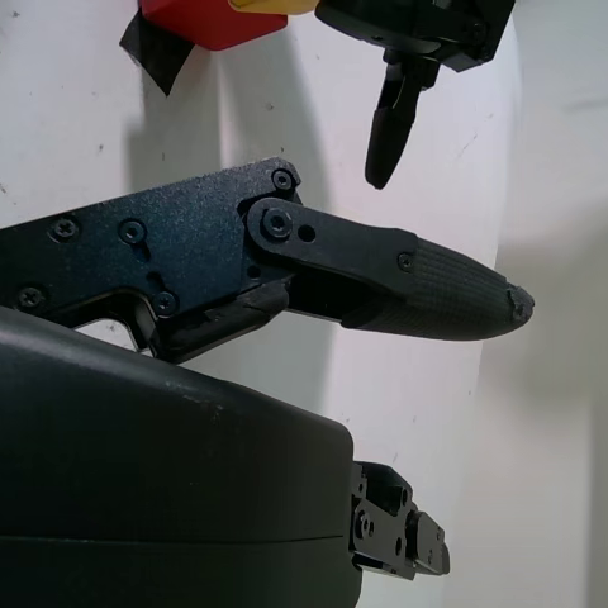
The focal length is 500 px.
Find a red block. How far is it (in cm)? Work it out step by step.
Pixel: (209, 24)
Edge pixels: (157, 25), (284, 25)
Apparent size = 284 - 157 = 127 px
Physical size ~ 5.8 cm
Distance from the camera = focal length * physical size / apparent size = 500 * 5.8 / 127 = 22.8 cm
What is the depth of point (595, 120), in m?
0.90
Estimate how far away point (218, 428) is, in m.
0.07
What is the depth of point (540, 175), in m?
0.90
